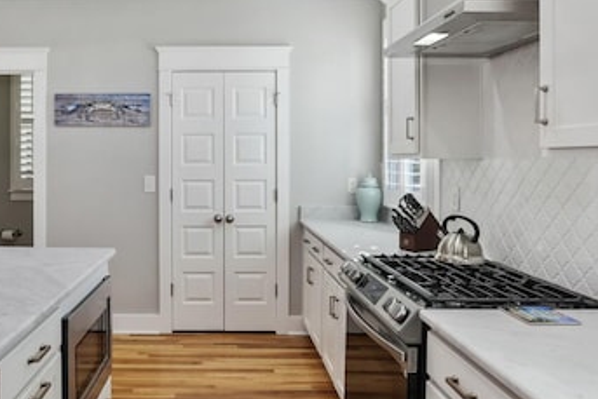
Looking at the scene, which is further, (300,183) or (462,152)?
(300,183)

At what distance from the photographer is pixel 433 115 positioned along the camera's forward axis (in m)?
2.58

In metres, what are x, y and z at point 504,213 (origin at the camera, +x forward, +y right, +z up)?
(2.45, 0.89, -0.05)

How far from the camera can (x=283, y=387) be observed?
3.19m

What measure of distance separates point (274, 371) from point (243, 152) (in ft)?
5.35

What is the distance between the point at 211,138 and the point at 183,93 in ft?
1.37

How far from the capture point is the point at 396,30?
2749 mm

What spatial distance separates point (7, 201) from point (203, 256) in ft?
6.61

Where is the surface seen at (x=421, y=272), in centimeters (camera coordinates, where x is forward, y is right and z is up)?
(216, 47, -29)

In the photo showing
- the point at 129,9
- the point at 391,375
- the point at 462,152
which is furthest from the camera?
the point at 129,9

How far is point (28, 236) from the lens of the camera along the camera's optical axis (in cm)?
464

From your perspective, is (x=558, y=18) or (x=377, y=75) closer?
(x=558, y=18)

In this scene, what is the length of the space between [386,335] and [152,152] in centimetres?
269

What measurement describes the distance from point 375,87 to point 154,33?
71.6 inches

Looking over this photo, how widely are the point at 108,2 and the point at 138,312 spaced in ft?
8.17

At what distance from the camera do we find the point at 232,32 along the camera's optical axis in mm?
3977

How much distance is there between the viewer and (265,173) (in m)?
4.04

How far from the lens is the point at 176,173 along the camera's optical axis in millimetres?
3936

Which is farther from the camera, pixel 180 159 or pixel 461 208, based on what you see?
pixel 180 159

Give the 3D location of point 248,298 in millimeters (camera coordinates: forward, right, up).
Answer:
(4095, -425, -783)

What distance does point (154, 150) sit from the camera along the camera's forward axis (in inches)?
155

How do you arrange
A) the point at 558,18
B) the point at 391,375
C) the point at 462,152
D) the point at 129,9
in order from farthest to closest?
the point at 129,9, the point at 462,152, the point at 391,375, the point at 558,18

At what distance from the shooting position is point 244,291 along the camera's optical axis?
4088mm
